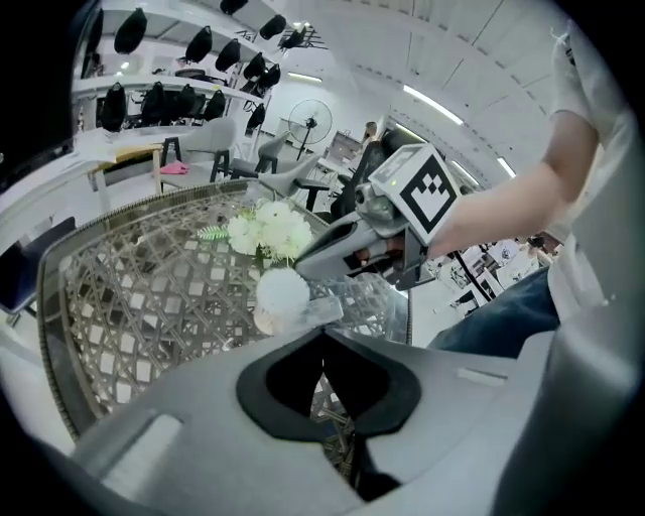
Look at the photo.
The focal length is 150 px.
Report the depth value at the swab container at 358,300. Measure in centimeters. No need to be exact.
30 cm
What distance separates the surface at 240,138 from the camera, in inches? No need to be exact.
54 in
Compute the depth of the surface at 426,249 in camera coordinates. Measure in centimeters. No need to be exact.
15 cm
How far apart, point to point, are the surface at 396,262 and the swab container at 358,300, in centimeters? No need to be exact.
16 cm
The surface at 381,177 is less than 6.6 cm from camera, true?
no
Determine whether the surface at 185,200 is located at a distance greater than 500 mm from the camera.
no
